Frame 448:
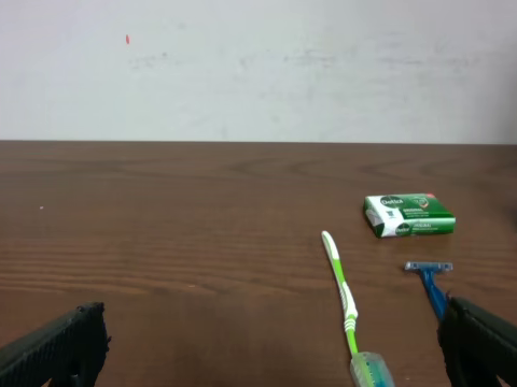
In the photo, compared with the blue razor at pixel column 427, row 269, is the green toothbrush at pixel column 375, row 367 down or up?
down
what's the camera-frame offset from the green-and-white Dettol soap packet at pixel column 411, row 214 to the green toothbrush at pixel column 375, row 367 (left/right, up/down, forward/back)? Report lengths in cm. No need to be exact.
8 centimeters to the left, 10 centimeters down, 14 centimeters back
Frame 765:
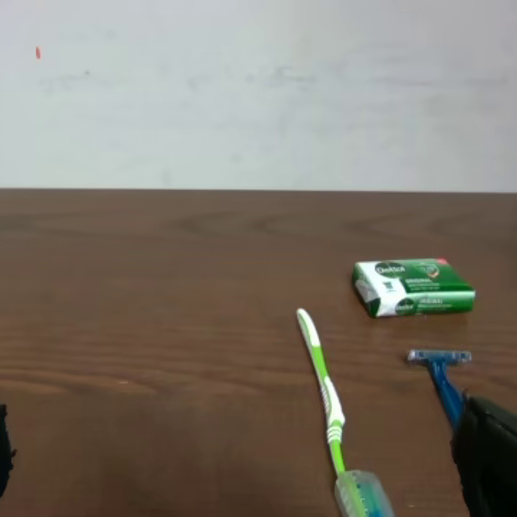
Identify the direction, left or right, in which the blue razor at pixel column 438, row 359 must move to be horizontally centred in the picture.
left
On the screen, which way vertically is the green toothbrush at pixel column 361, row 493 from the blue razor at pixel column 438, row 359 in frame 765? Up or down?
down
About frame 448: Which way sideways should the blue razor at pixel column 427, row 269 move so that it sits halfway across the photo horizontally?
left
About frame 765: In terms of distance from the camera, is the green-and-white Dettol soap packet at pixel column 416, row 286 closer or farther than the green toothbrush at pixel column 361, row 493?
farther
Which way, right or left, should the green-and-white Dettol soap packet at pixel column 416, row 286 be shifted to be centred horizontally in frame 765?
left
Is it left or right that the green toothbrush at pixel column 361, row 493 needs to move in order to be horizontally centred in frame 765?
left
